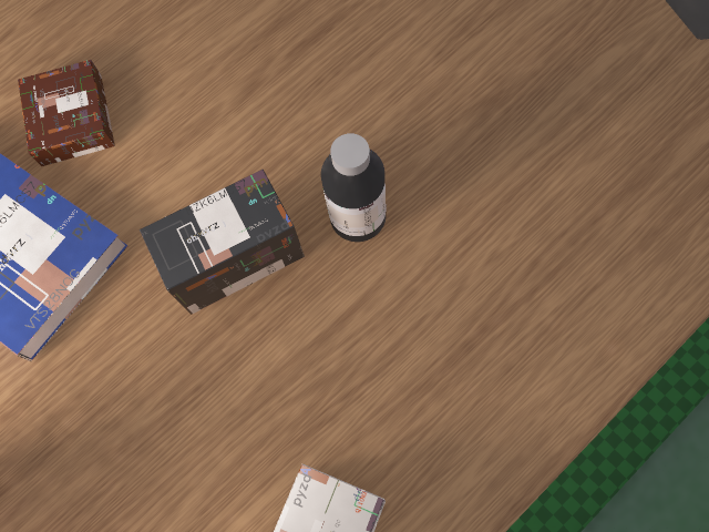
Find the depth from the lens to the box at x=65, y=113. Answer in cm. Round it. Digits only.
69
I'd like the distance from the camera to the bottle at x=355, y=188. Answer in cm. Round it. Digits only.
57
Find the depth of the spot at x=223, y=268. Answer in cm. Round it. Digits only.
60
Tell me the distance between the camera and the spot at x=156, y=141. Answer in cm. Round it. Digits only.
71
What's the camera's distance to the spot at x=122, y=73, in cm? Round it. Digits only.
74
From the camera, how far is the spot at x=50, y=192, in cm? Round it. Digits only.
67
